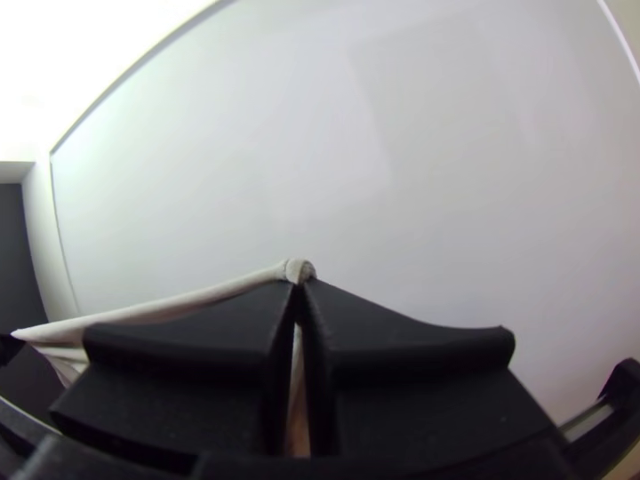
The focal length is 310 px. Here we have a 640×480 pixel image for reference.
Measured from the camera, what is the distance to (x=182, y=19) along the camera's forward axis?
56.5 centimetres

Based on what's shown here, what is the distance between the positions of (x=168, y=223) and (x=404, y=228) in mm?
522

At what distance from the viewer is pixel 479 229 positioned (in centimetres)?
46.7

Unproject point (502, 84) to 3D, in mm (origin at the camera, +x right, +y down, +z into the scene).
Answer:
(327, -258, 414)

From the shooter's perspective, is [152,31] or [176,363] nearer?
[176,363]

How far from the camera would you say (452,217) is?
47.9 centimetres

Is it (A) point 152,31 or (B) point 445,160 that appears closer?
(B) point 445,160

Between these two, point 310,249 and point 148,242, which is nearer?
point 310,249

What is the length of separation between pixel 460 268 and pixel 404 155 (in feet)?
0.71

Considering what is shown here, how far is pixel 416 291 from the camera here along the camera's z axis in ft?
1.68

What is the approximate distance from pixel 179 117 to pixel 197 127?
69 mm

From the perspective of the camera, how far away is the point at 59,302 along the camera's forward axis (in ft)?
3.08

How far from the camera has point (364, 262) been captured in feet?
1.75

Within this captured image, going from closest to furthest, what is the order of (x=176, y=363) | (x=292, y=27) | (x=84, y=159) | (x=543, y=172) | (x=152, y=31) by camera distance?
1. (x=176, y=363)
2. (x=543, y=172)
3. (x=292, y=27)
4. (x=152, y=31)
5. (x=84, y=159)

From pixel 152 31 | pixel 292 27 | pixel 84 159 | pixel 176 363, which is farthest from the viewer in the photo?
pixel 84 159

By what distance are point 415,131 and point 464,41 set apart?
20.4 cm

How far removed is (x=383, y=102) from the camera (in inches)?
18.98

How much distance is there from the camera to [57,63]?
744 mm

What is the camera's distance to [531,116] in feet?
1.34

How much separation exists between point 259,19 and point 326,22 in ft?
0.52

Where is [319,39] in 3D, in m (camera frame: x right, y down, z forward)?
(0.004, -0.380, 0.493)

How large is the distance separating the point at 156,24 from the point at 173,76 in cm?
21.2

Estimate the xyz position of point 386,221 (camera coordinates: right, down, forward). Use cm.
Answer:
(11.3, -3.0, 51.3)
